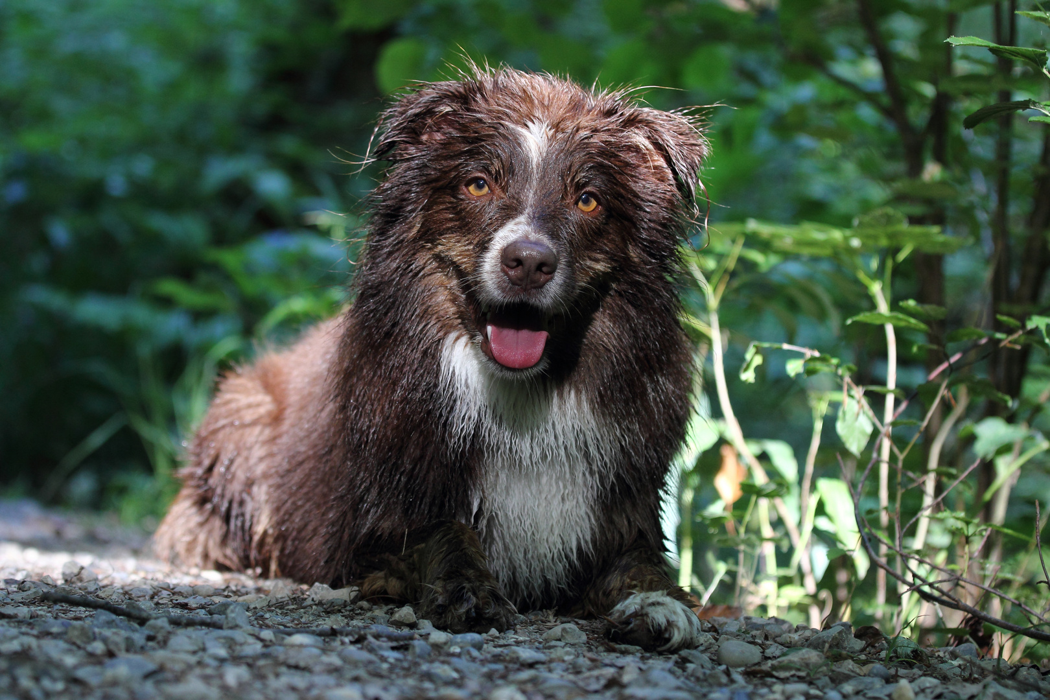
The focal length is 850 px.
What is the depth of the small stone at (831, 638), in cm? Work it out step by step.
Opposite edges: (809, 639), (852, 638)
Actual size ≈ 13.5 cm
Apparent size = √((852 − 809)² + (639 − 638)²) = 43 px
Depth = focal length × actual size ÷ apparent size = 850 × 13.5 ÷ 43 = 266.9 cm
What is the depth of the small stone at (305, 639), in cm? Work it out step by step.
Opposite edges: (283, 640), (323, 641)
Actual size ≈ 9.9 cm
Apparent size = √((323 − 283)² + (641 − 640)²) = 40 px
Depth = focal length × actual size ÷ apparent size = 850 × 9.9 ÷ 40 = 210.4 cm
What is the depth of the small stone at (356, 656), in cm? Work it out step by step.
Opposite edges: (340, 650), (377, 662)
Actual size ≈ 9.5 cm
Apparent size = √((377 − 340)² + (662 − 650)²) = 39 px
Depth = focal length × actual size ÷ apparent size = 850 × 9.5 ÷ 39 = 207.1 cm
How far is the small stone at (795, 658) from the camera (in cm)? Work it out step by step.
Opposite edges: (774, 660), (824, 661)
Actual size ≈ 14.0 cm
Apparent size = √((824 − 774)² + (661 − 660)²) = 50 px
Depth = focal length × actual size ÷ apparent size = 850 × 14.0 ÷ 50 = 238.0 cm
